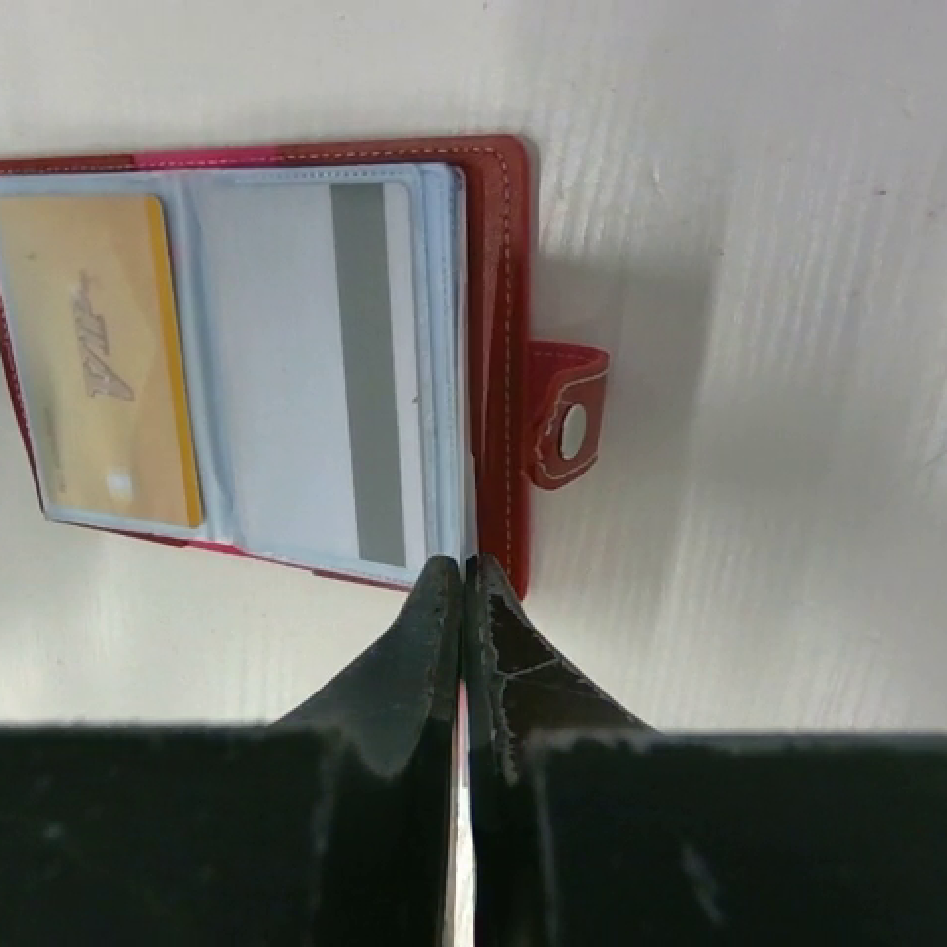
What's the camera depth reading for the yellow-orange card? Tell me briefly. Measured from the camera, the yellow-orange card is 21.2 cm away.
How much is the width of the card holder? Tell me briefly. The card holder measures 9.8 cm across.
